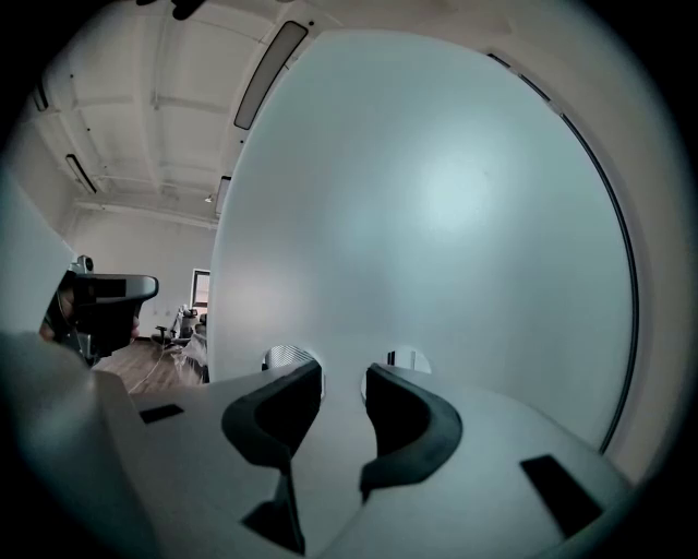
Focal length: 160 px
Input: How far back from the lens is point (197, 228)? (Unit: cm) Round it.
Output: About 324 cm
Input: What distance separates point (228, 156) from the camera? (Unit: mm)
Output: About 2243 mm
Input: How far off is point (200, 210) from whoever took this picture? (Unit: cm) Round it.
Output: About 306 cm
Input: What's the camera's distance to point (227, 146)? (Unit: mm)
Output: About 2032 mm
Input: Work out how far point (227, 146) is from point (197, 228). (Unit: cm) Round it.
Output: About 232 cm
